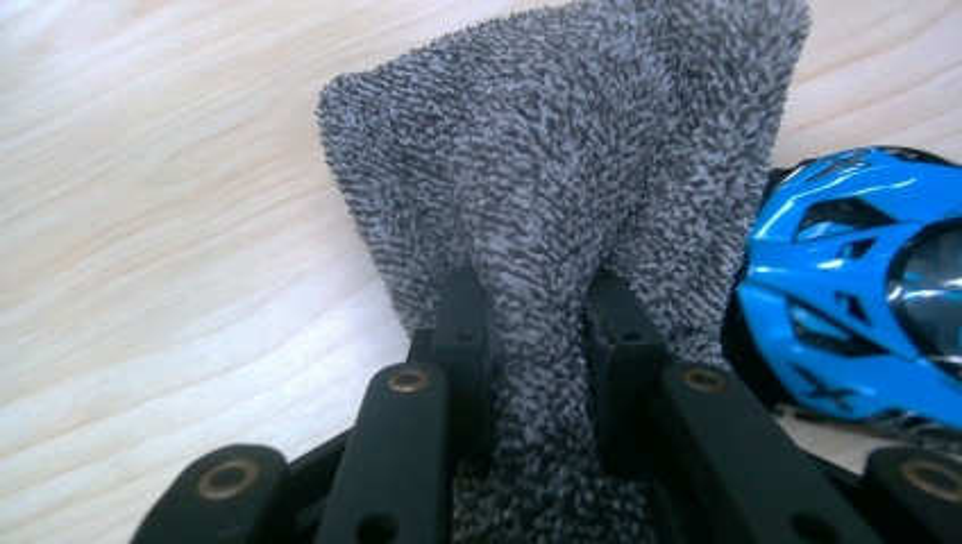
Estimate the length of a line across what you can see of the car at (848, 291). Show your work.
True span ~ 6.7 cm
Endpoints: (848, 150), (848, 420)
Apparent span = 420 - 150 = 270 px
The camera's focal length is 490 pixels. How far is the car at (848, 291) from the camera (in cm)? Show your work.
Distance = focal length * true span / apparent span = 490 * 6.7 / 270 = 12.2 cm
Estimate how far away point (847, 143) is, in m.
0.143
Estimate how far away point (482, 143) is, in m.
0.091
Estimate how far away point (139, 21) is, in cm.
16.0
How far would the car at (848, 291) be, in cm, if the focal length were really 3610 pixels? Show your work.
Distance = focal length * true span / apparent span = 3610 * 6.7 / 270 = 89.6 cm
